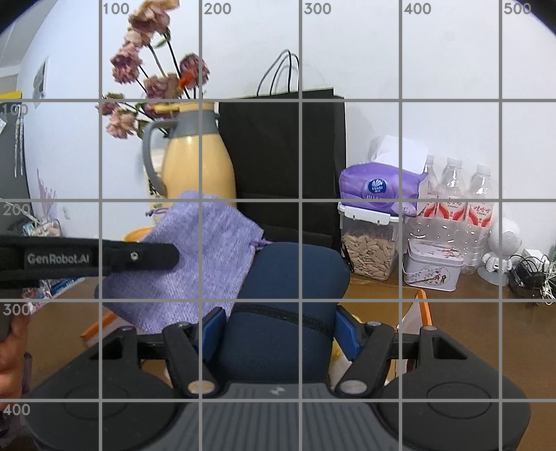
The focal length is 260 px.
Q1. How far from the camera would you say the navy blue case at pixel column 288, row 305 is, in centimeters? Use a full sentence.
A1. The range from the camera to the navy blue case at pixel column 288, row 305 is 12.9 cm.

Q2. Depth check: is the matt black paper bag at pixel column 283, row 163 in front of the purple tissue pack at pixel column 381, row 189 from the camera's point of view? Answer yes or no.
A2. no

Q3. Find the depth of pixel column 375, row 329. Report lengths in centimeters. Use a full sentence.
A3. The picture puts pixel column 375, row 329 at a depth of 9.0 cm.

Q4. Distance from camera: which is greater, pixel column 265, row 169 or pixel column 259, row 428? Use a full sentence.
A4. Seen from the camera, of pixel column 265, row 169 and pixel column 259, row 428 the further one is pixel column 265, row 169.

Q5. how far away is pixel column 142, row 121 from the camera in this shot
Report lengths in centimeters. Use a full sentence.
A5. Pixel column 142, row 121 appears at a camera distance of 48.2 cm.

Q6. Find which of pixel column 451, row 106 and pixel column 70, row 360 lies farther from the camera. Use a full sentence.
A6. Seen from the camera, of pixel column 451, row 106 and pixel column 70, row 360 the further one is pixel column 451, row 106.

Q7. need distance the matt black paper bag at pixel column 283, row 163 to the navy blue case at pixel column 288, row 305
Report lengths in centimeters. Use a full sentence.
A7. The actual distance between the matt black paper bag at pixel column 283, row 163 and the navy blue case at pixel column 288, row 305 is close to 38.1 cm.

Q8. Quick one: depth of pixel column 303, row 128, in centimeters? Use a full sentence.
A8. Relative to the camera, pixel column 303, row 128 sits at a depth of 41.4 cm.

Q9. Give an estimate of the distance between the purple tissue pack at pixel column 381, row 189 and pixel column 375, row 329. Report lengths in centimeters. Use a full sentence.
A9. The distance separating the purple tissue pack at pixel column 381, row 189 and pixel column 375, row 329 is roughly 33.2 cm.

